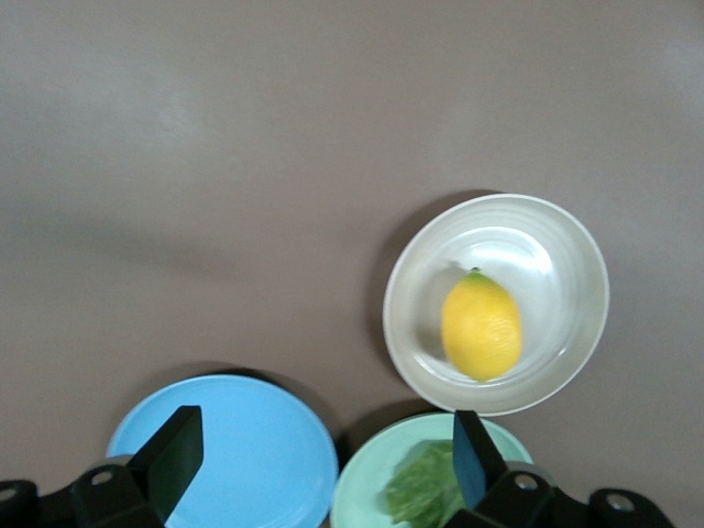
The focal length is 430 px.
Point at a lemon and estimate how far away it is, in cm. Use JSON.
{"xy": [480, 332], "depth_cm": 32.8}
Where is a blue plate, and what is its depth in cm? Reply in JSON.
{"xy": [267, 473], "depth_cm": 39.3}
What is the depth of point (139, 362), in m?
0.369
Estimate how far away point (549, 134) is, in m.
0.358
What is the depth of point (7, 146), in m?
0.325
